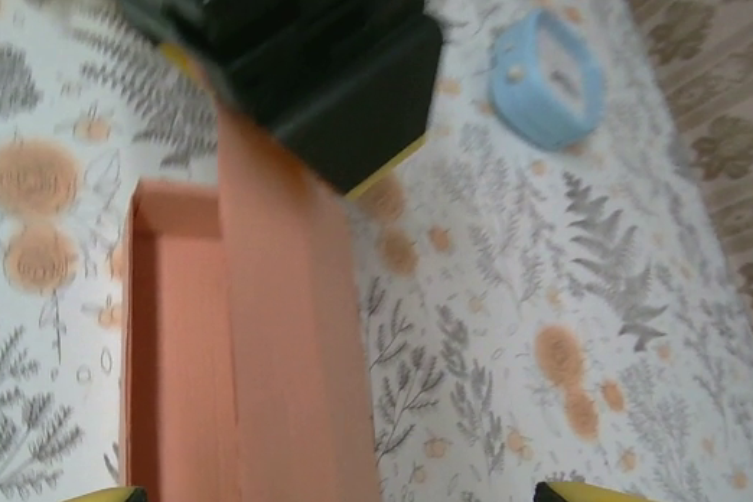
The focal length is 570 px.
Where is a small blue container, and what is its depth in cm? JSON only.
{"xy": [545, 87], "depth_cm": 40.1}
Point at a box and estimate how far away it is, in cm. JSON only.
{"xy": [248, 445], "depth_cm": 13.8}
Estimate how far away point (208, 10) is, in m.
0.119
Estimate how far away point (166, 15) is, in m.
0.142
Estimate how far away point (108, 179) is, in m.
0.282
